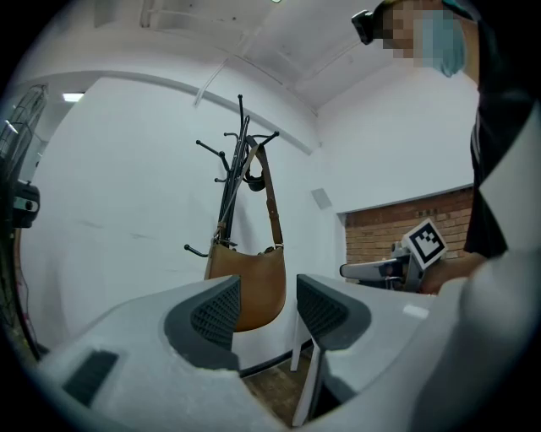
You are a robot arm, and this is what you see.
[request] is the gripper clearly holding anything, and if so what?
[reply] no, nothing clearly held
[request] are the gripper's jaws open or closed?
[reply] open
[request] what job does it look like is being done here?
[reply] handling a bag at a coat rack
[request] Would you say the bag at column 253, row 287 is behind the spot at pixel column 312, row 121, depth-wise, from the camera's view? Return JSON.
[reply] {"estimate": false}
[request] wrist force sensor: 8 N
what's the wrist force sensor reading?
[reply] 8 N
